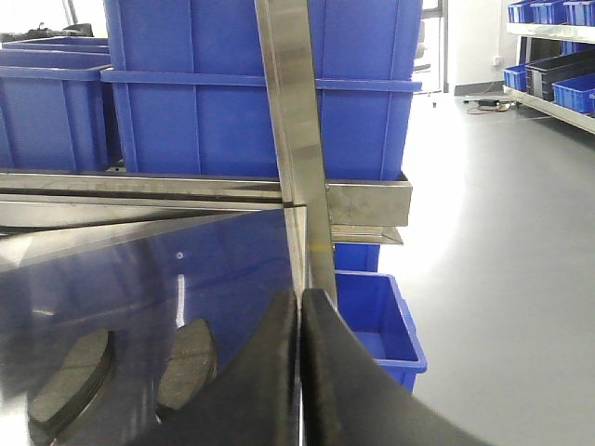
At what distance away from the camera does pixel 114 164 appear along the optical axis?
792 millimetres

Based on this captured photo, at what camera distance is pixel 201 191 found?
0.708m

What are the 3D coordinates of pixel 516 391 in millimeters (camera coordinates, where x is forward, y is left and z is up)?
(1545, -723, -608)

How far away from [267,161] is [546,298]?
173.4 centimetres

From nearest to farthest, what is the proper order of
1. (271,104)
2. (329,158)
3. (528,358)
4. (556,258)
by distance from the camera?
(271,104) → (329,158) → (528,358) → (556,258)

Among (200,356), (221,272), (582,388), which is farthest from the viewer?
(582,388)

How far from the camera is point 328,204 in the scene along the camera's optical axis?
662mm

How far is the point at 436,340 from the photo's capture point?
1805mm

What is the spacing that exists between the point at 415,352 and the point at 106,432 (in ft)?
2.704

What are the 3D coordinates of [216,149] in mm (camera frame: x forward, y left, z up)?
(731, 128, 93)

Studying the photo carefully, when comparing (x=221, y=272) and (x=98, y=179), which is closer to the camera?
(x=221, y=272)

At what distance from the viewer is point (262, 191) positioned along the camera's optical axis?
2.297 ft

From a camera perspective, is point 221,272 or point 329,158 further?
point 329,158

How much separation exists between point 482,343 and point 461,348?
89mm

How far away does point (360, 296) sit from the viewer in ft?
4.449

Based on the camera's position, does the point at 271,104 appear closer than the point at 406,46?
Yes

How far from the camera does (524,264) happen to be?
2256 millimetres

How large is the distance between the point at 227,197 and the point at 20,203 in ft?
0.959

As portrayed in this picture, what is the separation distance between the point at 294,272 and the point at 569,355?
1603mm

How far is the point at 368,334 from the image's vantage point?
1.387m

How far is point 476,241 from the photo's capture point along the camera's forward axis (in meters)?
2.504

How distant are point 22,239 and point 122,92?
0.822 ft

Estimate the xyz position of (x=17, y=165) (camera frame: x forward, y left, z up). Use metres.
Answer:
(0.744, 0.444, 0.067)
